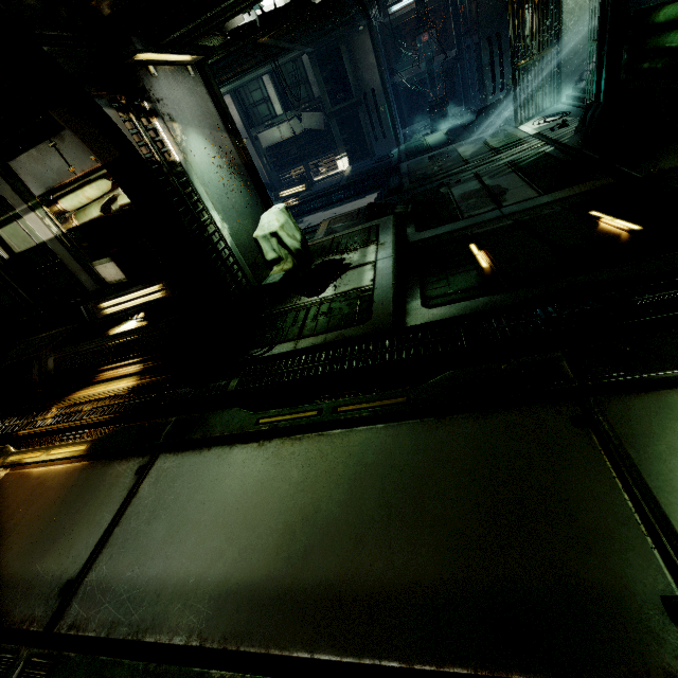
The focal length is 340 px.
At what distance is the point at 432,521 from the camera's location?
6.35 feet

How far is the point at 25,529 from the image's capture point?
3131 millimetres

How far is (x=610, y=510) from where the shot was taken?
66.3 inches

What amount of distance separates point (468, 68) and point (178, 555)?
20530 millimetres

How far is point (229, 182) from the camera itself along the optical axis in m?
5.31

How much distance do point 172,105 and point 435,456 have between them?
517cm

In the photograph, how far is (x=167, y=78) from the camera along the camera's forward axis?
4.41 metres

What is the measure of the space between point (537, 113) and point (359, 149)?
7.05m

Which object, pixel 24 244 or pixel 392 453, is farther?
pixel 24 244

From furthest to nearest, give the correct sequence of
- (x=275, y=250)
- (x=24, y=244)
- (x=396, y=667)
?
(x=24, y=244) → (x=275, y=250) → (x=396, y=667)

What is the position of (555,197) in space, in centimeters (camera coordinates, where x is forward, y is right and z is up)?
(587, 375, 245)

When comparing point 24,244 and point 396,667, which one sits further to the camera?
point 24,244

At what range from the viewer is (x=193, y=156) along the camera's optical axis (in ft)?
15.0

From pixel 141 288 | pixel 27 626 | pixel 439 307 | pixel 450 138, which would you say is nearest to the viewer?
pixel 27 626

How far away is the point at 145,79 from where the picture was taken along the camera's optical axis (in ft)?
13.2

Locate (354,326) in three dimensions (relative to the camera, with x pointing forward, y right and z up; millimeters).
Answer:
(3787, 172, 136)

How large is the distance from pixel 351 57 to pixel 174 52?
1200cm

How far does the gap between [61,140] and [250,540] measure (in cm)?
656

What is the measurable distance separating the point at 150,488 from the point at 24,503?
5.44 ft

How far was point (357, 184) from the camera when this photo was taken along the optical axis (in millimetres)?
12648

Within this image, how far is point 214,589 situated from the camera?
6.82 feet

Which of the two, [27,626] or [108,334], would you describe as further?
[108,334]

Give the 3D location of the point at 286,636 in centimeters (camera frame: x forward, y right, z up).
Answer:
(176, -27, -154)
